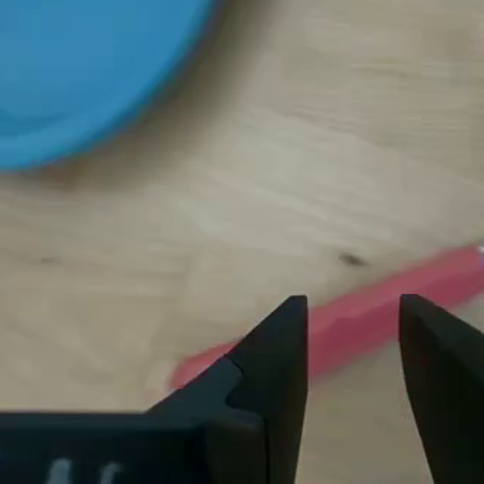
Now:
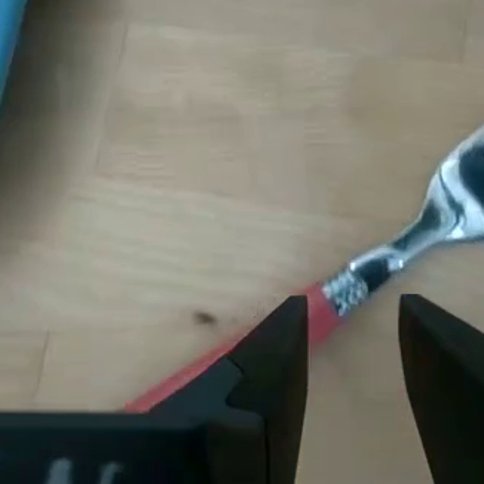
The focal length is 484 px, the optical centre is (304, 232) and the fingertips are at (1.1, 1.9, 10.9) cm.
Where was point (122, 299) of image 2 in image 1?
[272, 228]
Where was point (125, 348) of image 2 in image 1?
[268, 274]
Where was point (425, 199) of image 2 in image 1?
out of view
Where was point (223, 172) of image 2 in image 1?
[390, 126]
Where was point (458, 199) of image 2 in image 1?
out of view
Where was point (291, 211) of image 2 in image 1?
[454, 173]
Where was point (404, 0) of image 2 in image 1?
out of view
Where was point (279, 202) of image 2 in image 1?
[443, 163]
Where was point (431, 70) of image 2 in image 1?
out of view
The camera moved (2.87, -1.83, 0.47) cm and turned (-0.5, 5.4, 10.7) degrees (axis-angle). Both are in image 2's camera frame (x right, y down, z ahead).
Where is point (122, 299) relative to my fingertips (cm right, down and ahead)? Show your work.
Same point in image 1: (272, 228)
Lens distortion: small
With the camera's turn undone = (272, 228) rotated by (0.5, -5.4, -10.7) degrees = (225, 234)
Shift in x = 225 − 122 = 103 px
Pixels from centre = 225 − 304 = -79 px
Depth = (focal length × move right − pixels from centre × move ahead) ÷ shift = (484 × 2.87 − (-79) × 0.47) ÷ 103 = (1389.08 − (-37.13)) ÷ 103 = 1426.21 ÷ 103 = 13.8 cm
Right of the camera = (x − centre x) × depth ÷ focal length = (122 − 304) × 13.8 ÷ 484 = -5.2 cm
Down from the camera = (y − centre y) × depth ÷ focal length = (299 − 232) × 13.8 ÷ 484 = 1.9 cm
From the fingertips = (right, down, depth) − fingertips = (-5.2, 1.9, 13.8) − (1.1, 1.9, 10.9) = (-6.3, 0.0, 2.9) cm
Between the fingers? no
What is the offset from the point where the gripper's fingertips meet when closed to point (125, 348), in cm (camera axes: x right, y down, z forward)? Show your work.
Same point in image 1: (268, 274)
Lens distortion: small
With the camera's turn undone = (268, 274) rotated by (0.5, -5.4, -10.7) degrees = (230, 280)
Shift in x = 230 − 125 = 105 px
Pixels from centre = 230 − 304 = -74 px
Depth = (focal length × move right − pixels from centre × move ahead) ÷ shift = (484 × 2.87 − (-74) × 0.47) ÷ 105 = (1389.08 − (-34.78)) ÷ 105 = 1423.86 ÷ 105 = 13.6 cm
Right of the camera = (x − centre x) × depth ÷ focal length = (125 − 304) × 13.6 ÷ 484 = -5.0 cm
Down from the camera = (y − centre y) × depth ÷ focal length = (348 − 232) × 13.6 ÷ 484 = 3.3 cm
From the fingertips = (right, down, depth) − fingertips = (-5.0, 3.3, 13.6) − (1.1, 1.9, 10.9) = (-6.1, 1.4, 2.7) cm
Between the fingers? no
